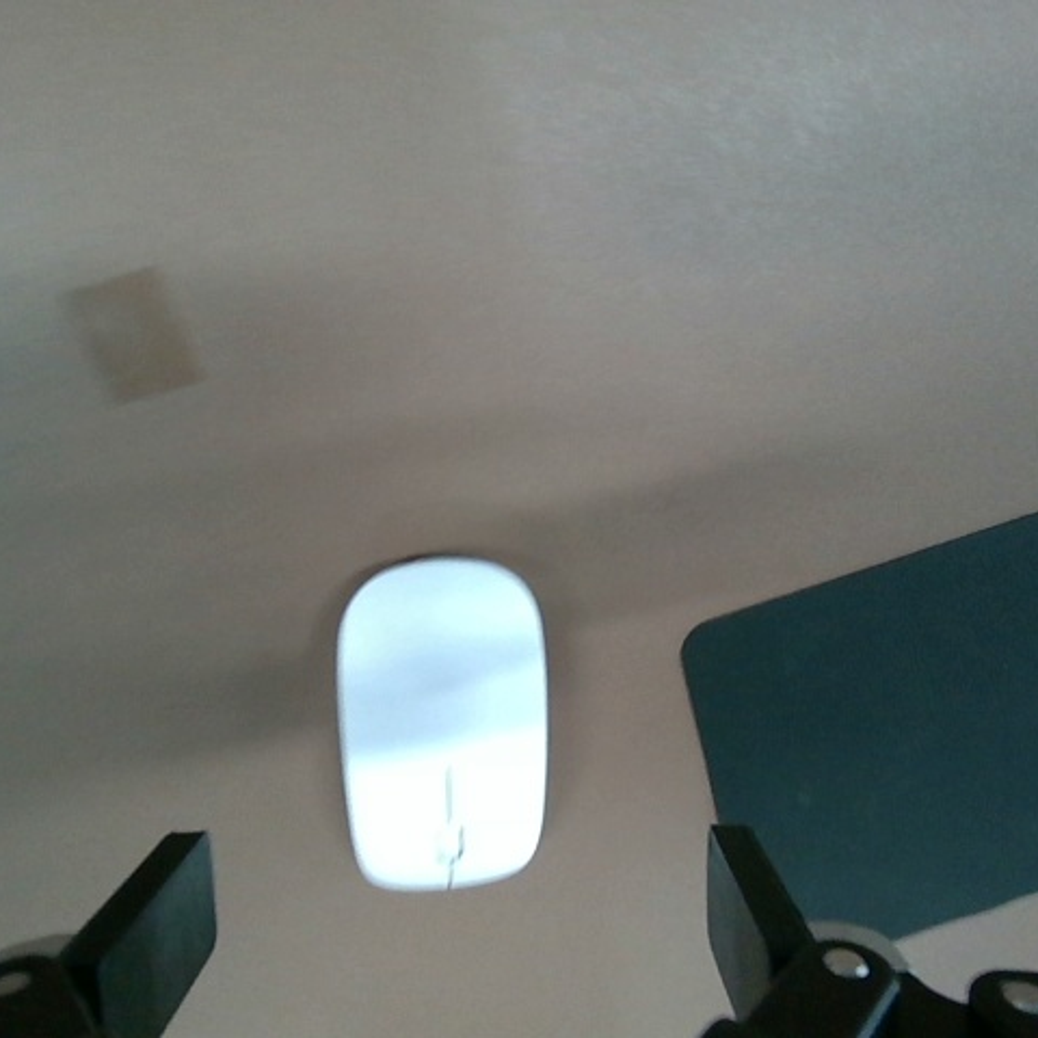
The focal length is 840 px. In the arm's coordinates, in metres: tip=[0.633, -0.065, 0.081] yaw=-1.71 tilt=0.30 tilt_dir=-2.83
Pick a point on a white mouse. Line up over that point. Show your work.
White mouse: pixel (440, 636)
Going straight down, the gripper lands at: (441, 645)
Offset right in the image ≈ 0.000 m
Offset up in the image ≈ 0.002 m
Image right, in the arm's axes = (cos(yaw), sin(yaw)) = (cos(-1.71), sin(-1.71)) = (-0.139, -0.990)
Image up, in the arm's axes = (-sin(yaw), cos(yaw)) = (0.990, -0.139)
Move = offset right · image right + offset up · image up = 0.000 · (-0.139, -0.990) + 0.002 · (0.990, -0.139) = (0.002, 0.000) m
Goal = tip + move = (0.633, -0.065) + (0.002, 0.000) = (0.635, -0.065) m
Distance to move = √(0.002² + 0.000²) = 0.002 m
Lined up before moving (within 0.02 m)? 0.002 < 0.02, so yes
